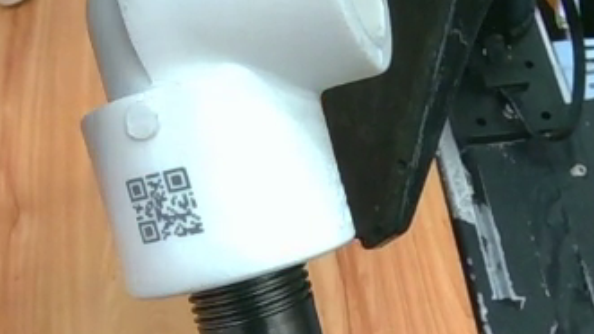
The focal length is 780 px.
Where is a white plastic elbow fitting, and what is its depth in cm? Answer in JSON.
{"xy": [239, 11], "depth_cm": 10.1}
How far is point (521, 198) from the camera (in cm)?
45.3
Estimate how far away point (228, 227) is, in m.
0.106
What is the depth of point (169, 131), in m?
0.105
